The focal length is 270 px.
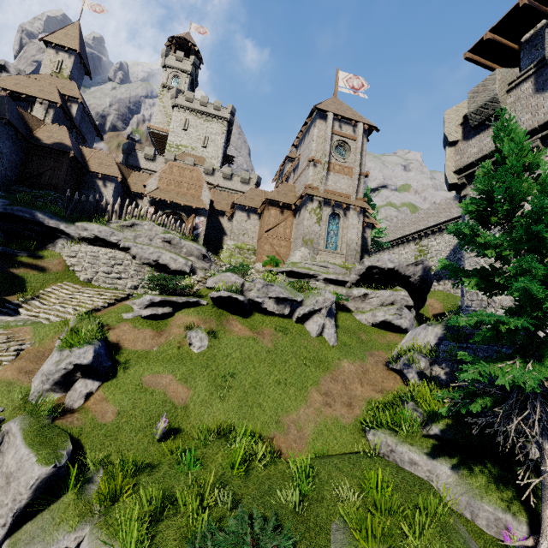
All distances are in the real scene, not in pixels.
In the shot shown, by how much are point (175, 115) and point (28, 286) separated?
150 feet

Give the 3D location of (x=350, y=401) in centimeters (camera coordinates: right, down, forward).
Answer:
(333, 552, 1189)

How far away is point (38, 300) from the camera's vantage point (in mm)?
14500

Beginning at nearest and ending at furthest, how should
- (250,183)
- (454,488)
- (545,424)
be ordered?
(545,424) → (454,488) → (250,183)

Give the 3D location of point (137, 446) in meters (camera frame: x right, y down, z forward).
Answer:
(-4.15, 5.25, 8.34)

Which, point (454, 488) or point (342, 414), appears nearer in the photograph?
point (454, 488)

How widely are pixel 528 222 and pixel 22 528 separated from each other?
43.0 ft

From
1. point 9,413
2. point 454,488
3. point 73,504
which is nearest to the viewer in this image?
point 73,504

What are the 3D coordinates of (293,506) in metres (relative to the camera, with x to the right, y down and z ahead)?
(0.47, 5.63, 6.63)

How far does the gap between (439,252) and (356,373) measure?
23431 mm

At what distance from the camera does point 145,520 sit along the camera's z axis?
5656 mm

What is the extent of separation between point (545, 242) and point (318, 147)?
23911 mm

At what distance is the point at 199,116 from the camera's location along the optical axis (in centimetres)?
5112

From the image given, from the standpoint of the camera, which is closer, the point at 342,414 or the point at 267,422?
the point at 267,422

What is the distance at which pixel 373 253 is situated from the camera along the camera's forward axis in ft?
139

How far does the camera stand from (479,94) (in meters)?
12.1

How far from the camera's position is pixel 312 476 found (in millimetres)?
7984

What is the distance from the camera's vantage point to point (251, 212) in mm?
30422

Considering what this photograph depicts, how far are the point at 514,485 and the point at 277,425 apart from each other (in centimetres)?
679

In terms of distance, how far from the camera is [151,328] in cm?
1261

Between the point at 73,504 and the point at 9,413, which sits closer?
the point at 73,504

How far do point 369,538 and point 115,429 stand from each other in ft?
24.7

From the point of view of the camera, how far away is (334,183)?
26672 mm
